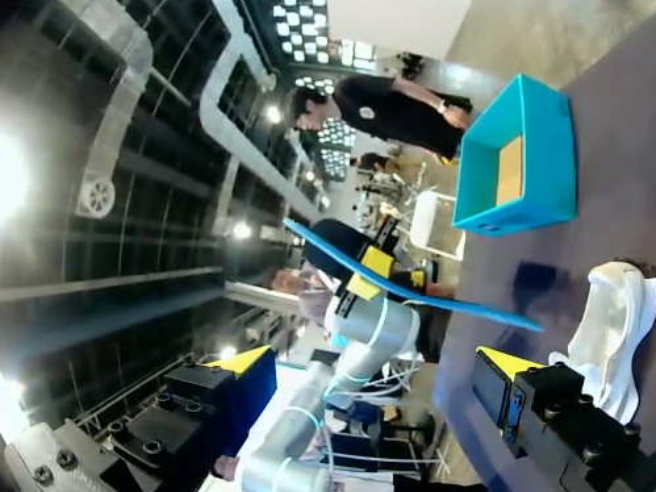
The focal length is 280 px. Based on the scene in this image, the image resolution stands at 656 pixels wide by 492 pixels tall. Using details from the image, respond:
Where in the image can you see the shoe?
(614, 329)

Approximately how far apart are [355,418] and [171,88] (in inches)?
231.24

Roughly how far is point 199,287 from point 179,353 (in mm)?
1753

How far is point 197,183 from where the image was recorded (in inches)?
226.39

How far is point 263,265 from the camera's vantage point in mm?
8276

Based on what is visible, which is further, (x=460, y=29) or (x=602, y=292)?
(x=460, y=29)

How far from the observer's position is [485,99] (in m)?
2.631

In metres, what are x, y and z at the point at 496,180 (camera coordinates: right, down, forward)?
(0.512, -0.208, 0.725)

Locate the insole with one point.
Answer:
(473,309)

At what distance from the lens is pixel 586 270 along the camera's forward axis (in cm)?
31.7

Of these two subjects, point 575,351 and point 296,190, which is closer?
point 575,351

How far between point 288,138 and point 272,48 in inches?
107.83

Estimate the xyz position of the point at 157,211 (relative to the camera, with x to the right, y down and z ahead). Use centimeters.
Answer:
(-341.3, -68.1, 469.5)

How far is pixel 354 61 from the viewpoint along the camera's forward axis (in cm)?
630.9

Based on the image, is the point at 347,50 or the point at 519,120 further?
the point at 347,50

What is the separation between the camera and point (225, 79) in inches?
201.54

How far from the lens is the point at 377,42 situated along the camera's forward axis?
498.4cm

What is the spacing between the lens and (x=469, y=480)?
1.316 metres

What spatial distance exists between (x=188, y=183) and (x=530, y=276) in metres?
6.259
